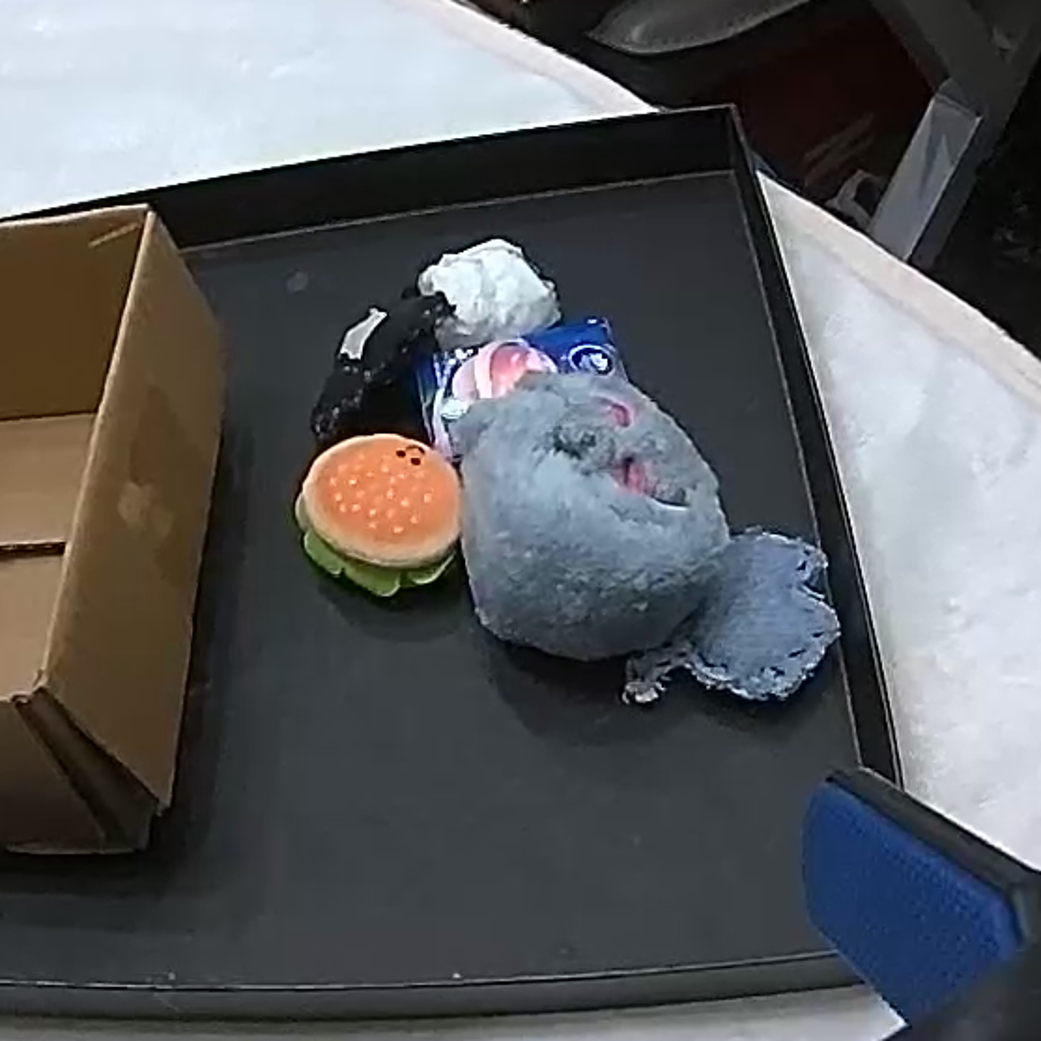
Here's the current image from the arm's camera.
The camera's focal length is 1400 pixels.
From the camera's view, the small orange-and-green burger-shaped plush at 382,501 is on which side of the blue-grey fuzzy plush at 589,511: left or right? left
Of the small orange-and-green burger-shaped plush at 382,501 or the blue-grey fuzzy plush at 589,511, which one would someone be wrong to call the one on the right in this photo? the small orange-and-green burger-shaped plush
